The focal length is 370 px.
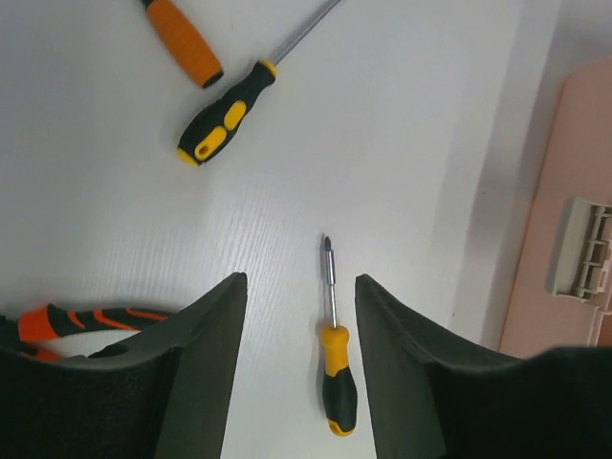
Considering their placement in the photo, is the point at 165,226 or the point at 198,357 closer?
the point at 198,357

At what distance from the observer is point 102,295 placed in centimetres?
29.0

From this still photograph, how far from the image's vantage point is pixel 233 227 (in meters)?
0.317

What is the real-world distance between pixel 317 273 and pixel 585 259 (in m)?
0.241

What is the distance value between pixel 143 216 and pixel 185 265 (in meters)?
0.051

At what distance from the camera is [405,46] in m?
0.347

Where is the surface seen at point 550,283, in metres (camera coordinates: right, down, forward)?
(0.211, 0.042, 0.321)

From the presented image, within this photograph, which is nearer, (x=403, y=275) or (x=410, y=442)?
(x=410, y=442)

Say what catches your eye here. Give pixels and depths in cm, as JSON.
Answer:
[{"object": "orange handle", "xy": [183, 43], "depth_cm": 26.5}]

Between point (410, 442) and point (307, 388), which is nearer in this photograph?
point (410, 442)

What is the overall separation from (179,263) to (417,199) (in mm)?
235

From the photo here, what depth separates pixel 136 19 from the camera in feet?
0.890

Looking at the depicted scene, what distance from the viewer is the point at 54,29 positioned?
0.256 metres

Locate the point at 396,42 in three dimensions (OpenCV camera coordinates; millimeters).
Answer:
(82, -179, 344)

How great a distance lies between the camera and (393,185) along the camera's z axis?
0.363 meters

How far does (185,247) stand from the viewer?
1.004 feet

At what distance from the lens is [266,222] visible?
0.326 meters
